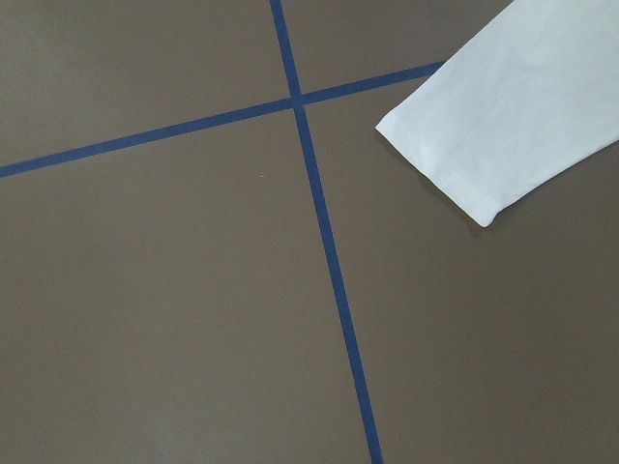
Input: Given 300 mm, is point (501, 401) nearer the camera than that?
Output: No.
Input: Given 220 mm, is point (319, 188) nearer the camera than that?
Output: No.
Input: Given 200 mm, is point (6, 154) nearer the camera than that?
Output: No.
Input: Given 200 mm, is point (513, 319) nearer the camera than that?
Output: No.
